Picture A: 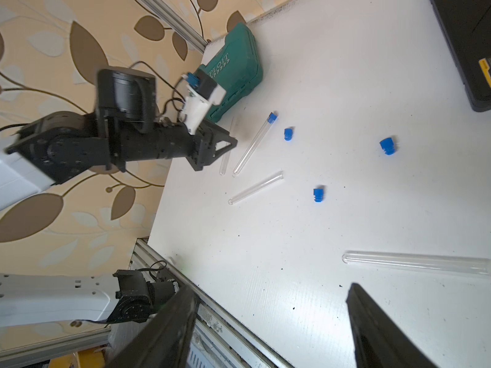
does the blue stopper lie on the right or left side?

right

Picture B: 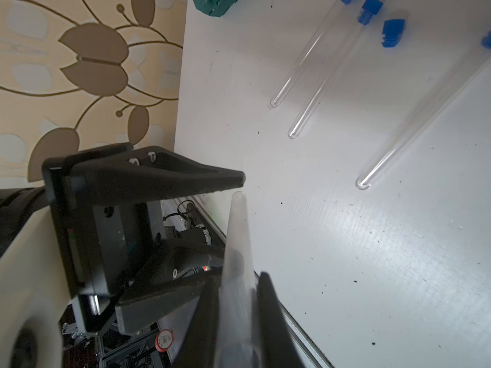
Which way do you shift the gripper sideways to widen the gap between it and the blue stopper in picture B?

left

